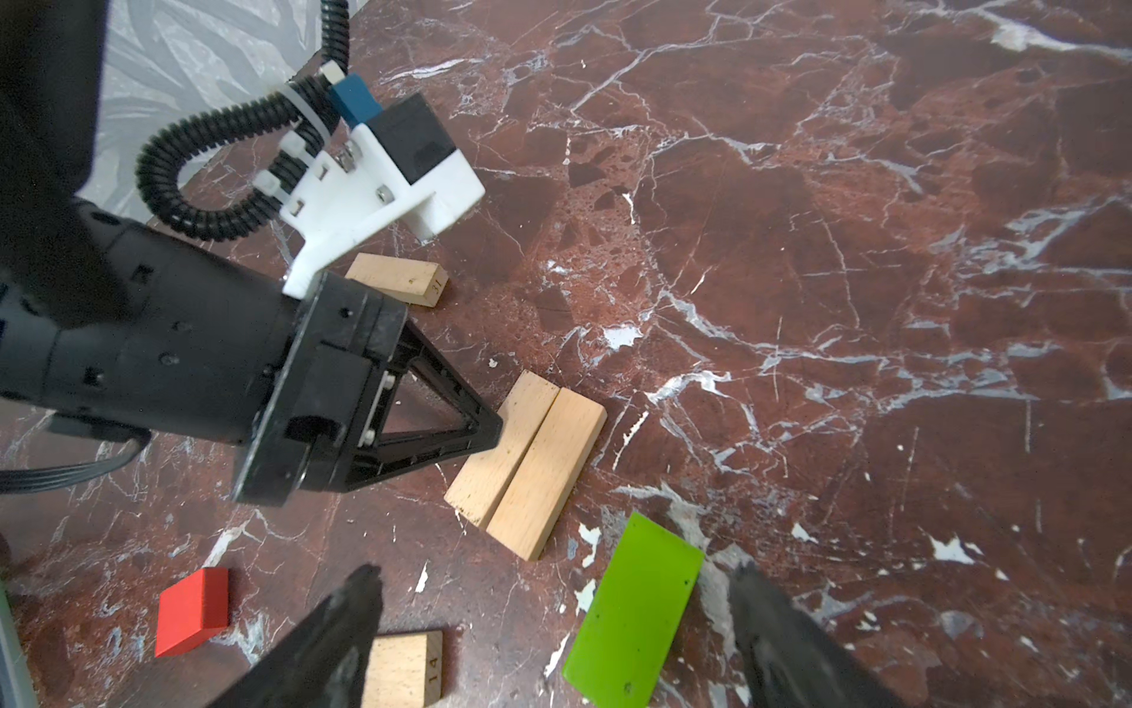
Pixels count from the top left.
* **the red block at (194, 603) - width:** 3.6 cm.
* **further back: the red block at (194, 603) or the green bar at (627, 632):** The red block.
